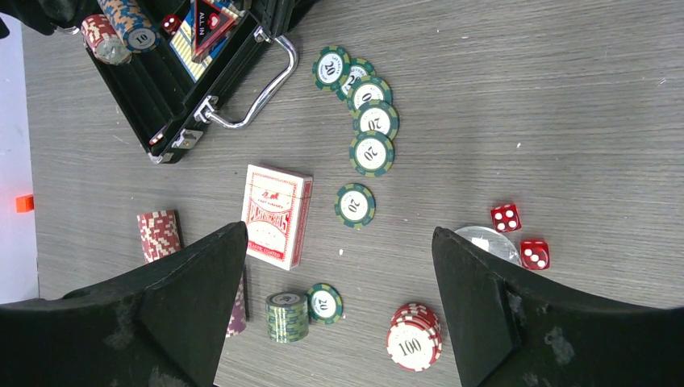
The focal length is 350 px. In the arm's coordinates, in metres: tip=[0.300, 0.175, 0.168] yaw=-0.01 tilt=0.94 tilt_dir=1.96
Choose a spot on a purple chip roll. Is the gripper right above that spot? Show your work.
Purple chip roll: at (240, 322)
Going straight down, the gripper lands at: (428, 208)
Offset right in the image ≈ -0.191 m
Offset up in the image ≈ -0.128 m
Image right, in the arm's axes = (cos(yaw), sin(yaw)) = (cos(-0.01), sin(-0.01)) = (1.000, -0.010)
Image up, in the arm's axes = (-sin(yaw), cos(yaw)) = (0.010, 1.000)
Move = offset right × image right + offset up × image up = -0.191 × (1.000, -0.010) + (-0.128) × (0.010, 1.000) = (-0.192, -0.126) m
New position = tip + move = (0.300, 0.175) + (-0.192, -0.126) = (0.108, 0.049) m
Distance to move = √((-0.192)² + (-0.126)²) = 0.230 m
Lined up (within 0.02 m)? 0.230 ≥ 0.02, so no
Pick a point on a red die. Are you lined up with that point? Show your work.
Red die: at (535, 255)
Going straight down, the gripper lands at: (428, 208)
Offset right in the image ≈ 0.078 m
Offset up in the image ≈ -0.028 m
Image right, in the arm's axes = (cos(yaw), sin(yaw)) = (cos(-0.01), sin(-0.01)) = (1.000, -0.010)
Image up, in the arm's axes = (-sin(yaw), cos(yaw)) = (0.010, 1.000)
Move = offset right × image right + offset up × image up = 0.078 × (1.000, -0.010) + (-0.028) × (0.010, 1.000) = (0.078, -0.029) m
New position = tip + move = (0.300, 0.175) + (0.078, -0.029) = (0.378, 0.146) m
Distance to move = √(0.078² + (-0.029)²) = 0.083 m
Lined up (within 0.02 m)? 0.083 ≥ 0.02, so no
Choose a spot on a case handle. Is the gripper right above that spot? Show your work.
Case handle: at (205, 114)
Going straight down, the gripper lands at: (428, 208)
Offset right in the image ≈ -0.213 m
Offset up in the image ≈ 0.087 m
Image right, in the arm's axes = (cos(yaw), sin(yaw)) = (cos(-0.01), sin(-0.01)) = (1.000, -0.010)
Image up, in the arm's axes = (-sin(yaw), cos(yaw)) = (0.010, 1.000)
Move = offset right × image right + offset up × image up = -0.213 × (1.000, -0.010) + 0.087 × (0.010, 1.000) = (-0.212, 0.089) m
New position = tip + move = (0.300, 0.175) + (-0.212, 0.089) = (0.088, 0.264) m
Distance to move = √((-0.212)² + 0.089²) = 0.230 m
Lined up (within 0.02 m)? 0.230 ≥ 0.02, so no
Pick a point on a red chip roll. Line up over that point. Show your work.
Red chip roll: at (157, 225)
Going straight down, the gripper lands at: (428, 208)
Offset right in the image ≈ -0.300 m
Offset up in the image ≈ -0.030 m
Image right, in the arm's axes = (cos(yaw), sin(yaw)) = (cos(-0.01), sin(-0.01)) = (1.000, -0.010)
Image up, in the arm's axes = (-sin(yaw), cos(yaw)) = (0.010, 1.000)
Move = offset right × image right + offset up × image up = -0.300 × (1.000, -0.010) + (-0.030) × (0.010, 1.000) = (-0.300, -0.027) m
New position = tip + move = (0.300, 0.175) + (-0.300, -0.027) = (0.000, 0.148) m
Distance to move = √((-0.300)² + (-0.027)²) = 0.301 m
Already lined up (within 0.02 m)? 0.301 ≥ 0.02, so no
